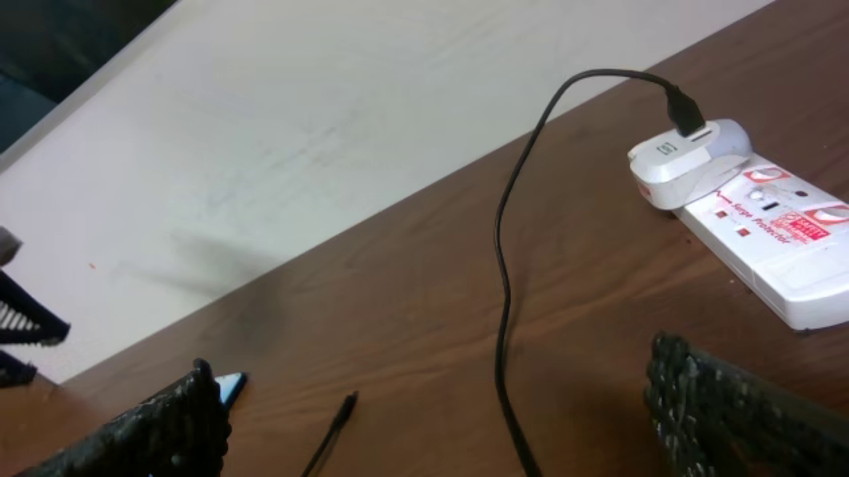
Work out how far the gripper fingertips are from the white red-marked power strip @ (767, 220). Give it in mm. Approx. 254 mm.
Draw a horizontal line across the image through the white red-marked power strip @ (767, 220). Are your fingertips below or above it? Below.
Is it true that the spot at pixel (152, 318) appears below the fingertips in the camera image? No.
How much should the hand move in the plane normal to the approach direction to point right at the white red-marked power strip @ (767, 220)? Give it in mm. 199 mm to the right; 22 mm down.
